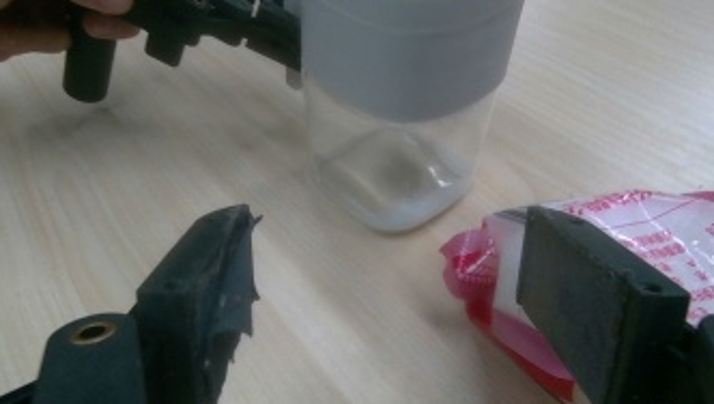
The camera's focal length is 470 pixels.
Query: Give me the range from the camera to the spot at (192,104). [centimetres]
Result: 28.9 cm
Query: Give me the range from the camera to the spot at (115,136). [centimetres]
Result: 26.6 cm
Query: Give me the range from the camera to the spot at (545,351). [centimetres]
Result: 14.5 cm
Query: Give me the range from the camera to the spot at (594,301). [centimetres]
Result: 7.8 cm
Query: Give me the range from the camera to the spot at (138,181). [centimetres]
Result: 24.2 cm
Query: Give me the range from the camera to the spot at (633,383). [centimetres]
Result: 7.1 cm
